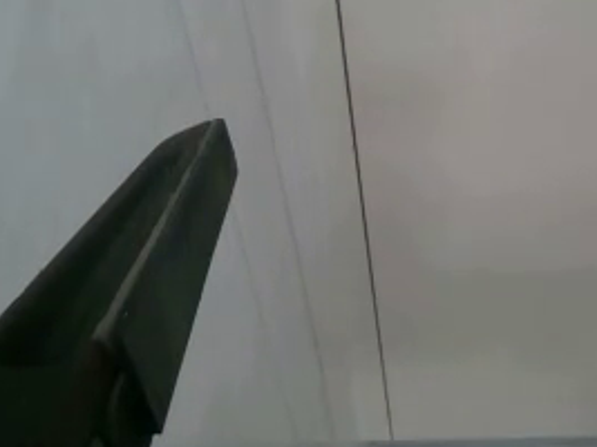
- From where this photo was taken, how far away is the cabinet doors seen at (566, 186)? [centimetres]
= 60.8
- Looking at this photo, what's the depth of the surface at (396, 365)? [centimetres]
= 80.8
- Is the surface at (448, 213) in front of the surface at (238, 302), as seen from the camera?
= no
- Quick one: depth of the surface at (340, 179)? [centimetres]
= 63.2
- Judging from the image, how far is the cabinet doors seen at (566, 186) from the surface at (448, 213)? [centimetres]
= 10.8
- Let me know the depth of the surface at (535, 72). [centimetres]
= 53.2
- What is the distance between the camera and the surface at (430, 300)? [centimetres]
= 72.7
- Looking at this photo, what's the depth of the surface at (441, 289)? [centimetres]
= 71.5
